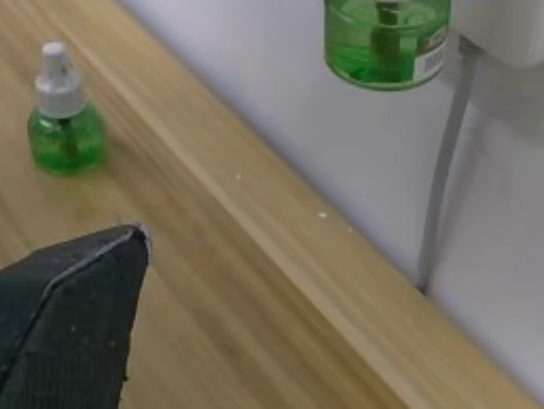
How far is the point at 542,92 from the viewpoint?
0.330 m

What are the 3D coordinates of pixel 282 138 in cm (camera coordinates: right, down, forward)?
(0.8, -4.2, 54.4)

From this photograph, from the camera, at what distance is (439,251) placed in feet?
1.458

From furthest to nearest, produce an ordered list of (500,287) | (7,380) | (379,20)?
(500,287) > (379,20) > (7,380)

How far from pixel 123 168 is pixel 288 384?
18.8 centimetres

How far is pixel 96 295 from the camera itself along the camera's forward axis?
0.293 ft

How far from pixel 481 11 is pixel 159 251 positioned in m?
0.244

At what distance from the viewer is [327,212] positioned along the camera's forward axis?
492mm

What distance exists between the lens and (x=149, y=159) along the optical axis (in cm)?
52.9

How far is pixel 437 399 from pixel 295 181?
172 mm

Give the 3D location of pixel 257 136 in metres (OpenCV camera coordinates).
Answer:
(-0.009, -0.044, 0.545)

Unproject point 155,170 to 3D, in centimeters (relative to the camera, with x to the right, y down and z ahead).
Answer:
(-7.0, -2.1, 52.2)

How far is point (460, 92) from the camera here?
379mm

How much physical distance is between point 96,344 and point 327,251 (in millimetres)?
385

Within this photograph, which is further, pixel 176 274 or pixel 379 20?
pixel 176 274

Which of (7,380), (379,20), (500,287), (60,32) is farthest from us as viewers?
(60,32)

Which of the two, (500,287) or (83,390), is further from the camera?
(500,287)

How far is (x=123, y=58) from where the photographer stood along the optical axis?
615 millimetres

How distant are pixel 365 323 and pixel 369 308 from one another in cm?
1.0

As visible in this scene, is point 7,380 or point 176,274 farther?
point 176,274

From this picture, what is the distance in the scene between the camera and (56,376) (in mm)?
77

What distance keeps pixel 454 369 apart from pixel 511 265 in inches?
2.33

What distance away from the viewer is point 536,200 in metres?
0.366
